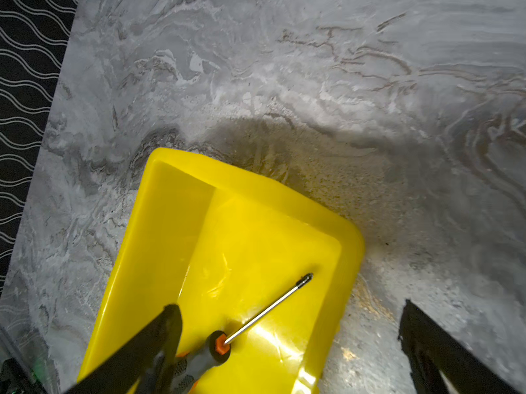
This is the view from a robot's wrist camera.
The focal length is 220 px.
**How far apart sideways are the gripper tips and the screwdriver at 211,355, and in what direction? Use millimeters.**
68 millimetres to the left

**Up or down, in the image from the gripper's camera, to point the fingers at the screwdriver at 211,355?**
down

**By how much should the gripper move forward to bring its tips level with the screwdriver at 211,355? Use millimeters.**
49 millimetres

